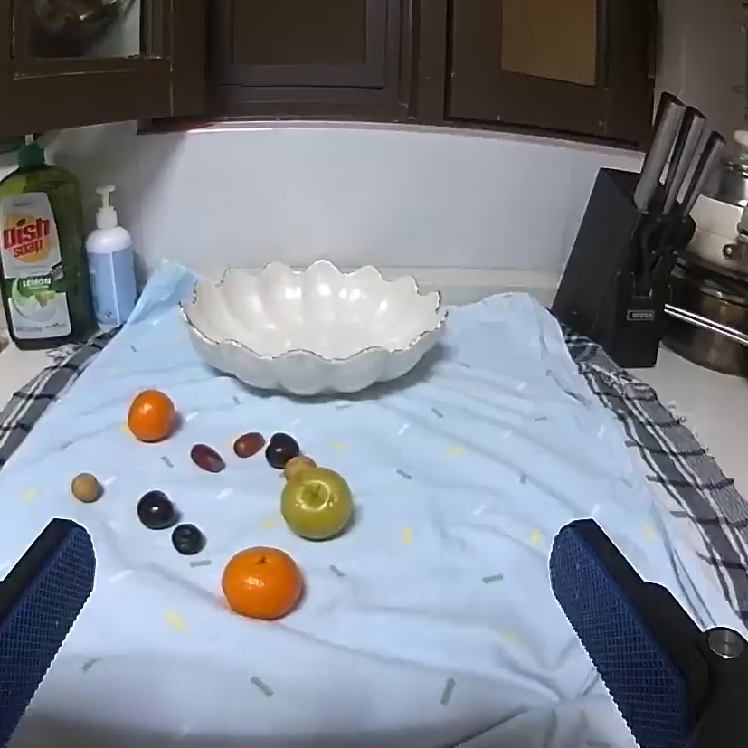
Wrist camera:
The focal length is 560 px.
Prompt: Left or right: which way does the knife block near (603, 298) travel to reach the white scalloped bowl near (317, 331) in this shot?
A) right
B) left
Response: B

Prompt: Depth check: is the white scalloped bowl near (317, 331) closer to or farther from the camera than the green apple is? Choose closer or farther.
A) closer
B) farther
Response: B

Prompt: Does the green apple measure narrower than 0.1 m?
A) Yes
B) No
Response: A

Prompt: Is the light-blue cloth near (428, 666) closer to the camera than the white scalloped bowl near (317, 331)? Choose closer if so, farther if not.
A) farther
B) closer
Response: B

Prompt: Along the camera's axes, how far is it from the green apple near (317, 502) to the knife block near (603, 298) in each of left/right, up/down and forward/back?
A) 0.346 m to the right / 0.165 m down / 0.263 m forward
B) 0.346 m to the left / 0.165 m down / 0.263 m forward
C) 0.346 m to the right / 0.165 m up / 0.263 m forward
D) 0.346 m to the left / 0.165 m up / 0.263 m forward
Response: C

Prompt: Toward the light-blue cloth near (428, 666): must the knife block near (603, 298) shift left or right in the frame?
A) right
B) left
Response: B

